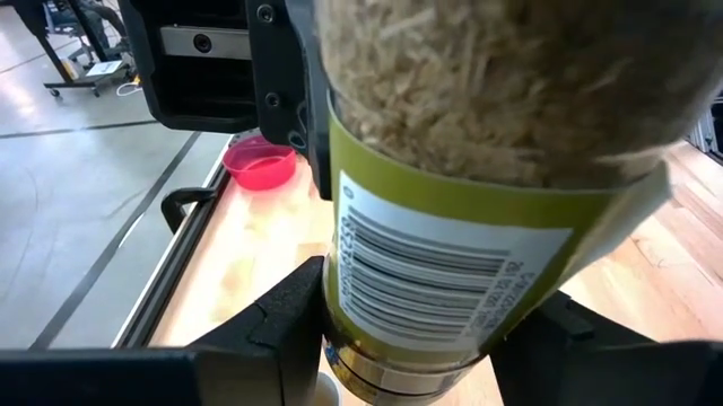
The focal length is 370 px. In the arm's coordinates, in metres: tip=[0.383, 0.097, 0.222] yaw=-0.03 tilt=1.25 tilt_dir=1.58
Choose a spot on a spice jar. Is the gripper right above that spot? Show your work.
Spice jar: pixel (475, 147)
Going straight down, the gripper lands: below the image
Gap right in the image: about 0.011 m
Gap up in the image: about -0.035 m, ignoring height (the point only appears above the landing spot because of the viewpoint)
Image right, in the arm's axes = (cos(yaw), sin(yaw)) = (cos(-0.03), sin(-0.03)) = (1.000, -0.030)
Image up, in the arm's axes = (-sin(yaw), cos(yaw)) = (0.030, 1.000)
Move = gap right * image right + gap up * image up = 0.011 * (1.000, -0.030) + (-0.035) * (0.030, 1.000) = (0.010, -0.035) m
New position = tip + move = (0.383, 0.097) + (0.010, -0.035) = (0.393, 0.062) m
Length of the move = sqrt(0.010^2 + (-0.035)^2) = 0.036 m
Lined up (within 0.02 m)? 0.036 >= 0.02, so no
